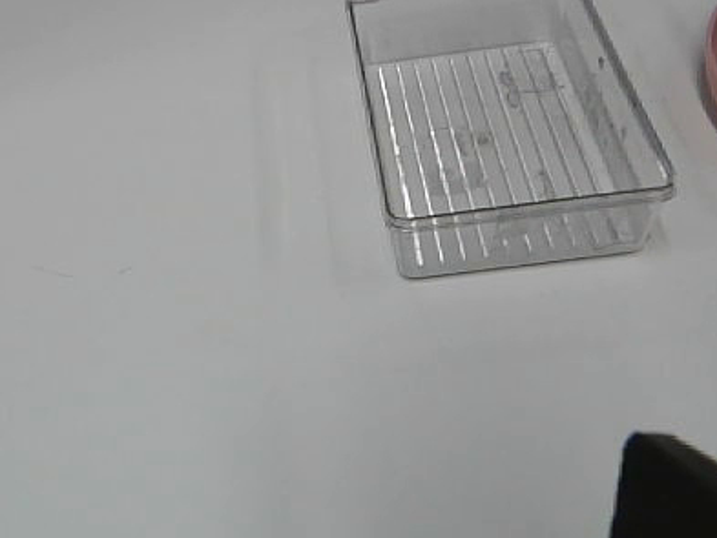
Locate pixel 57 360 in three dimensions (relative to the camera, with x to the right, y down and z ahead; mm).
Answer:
(-147, 45, 431)

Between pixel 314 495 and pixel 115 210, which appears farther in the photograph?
pixel 115 210

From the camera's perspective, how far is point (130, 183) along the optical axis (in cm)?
50.8

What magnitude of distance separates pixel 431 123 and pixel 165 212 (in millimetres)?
162

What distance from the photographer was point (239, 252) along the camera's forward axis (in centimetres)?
47.1

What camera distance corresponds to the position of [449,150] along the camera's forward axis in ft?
1.682

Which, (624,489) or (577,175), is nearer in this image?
(624,489)

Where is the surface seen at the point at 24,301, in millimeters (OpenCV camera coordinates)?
(-173, 17, 456)

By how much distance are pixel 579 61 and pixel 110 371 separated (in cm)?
31.3

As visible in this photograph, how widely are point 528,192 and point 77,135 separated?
268 millimetres

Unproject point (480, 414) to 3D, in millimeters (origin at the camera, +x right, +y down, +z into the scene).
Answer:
(53, 64, 403)

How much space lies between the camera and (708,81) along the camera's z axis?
538mm

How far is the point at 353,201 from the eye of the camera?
1.609 ft

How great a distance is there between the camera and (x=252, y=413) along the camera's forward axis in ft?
1.339

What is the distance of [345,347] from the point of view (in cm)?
42.9

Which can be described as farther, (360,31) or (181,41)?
(181,41)

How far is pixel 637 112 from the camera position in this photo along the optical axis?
450 millimetres

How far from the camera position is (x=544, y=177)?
49.4cm

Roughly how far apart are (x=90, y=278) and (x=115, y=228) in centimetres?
3.5

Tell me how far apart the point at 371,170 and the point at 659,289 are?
162mm

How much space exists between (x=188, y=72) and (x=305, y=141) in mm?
104

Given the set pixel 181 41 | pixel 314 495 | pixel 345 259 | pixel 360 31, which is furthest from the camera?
pixel 181 41

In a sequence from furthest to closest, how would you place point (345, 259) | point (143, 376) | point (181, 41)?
point (181, 41) > point (345, 259) > point (143, 376)
